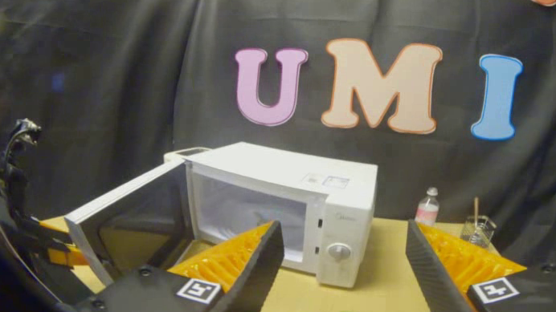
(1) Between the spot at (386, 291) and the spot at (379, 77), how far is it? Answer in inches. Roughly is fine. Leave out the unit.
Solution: 26
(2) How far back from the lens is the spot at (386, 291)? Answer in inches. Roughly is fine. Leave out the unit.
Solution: 18
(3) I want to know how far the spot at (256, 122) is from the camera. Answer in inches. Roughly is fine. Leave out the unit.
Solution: 35
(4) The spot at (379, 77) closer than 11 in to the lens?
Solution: No
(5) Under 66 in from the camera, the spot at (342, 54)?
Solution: Yes
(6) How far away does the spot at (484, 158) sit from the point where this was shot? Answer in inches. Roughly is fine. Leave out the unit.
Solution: 23
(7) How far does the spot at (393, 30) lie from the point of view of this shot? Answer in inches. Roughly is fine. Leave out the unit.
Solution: 25
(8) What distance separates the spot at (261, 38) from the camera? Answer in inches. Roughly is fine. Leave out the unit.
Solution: 32
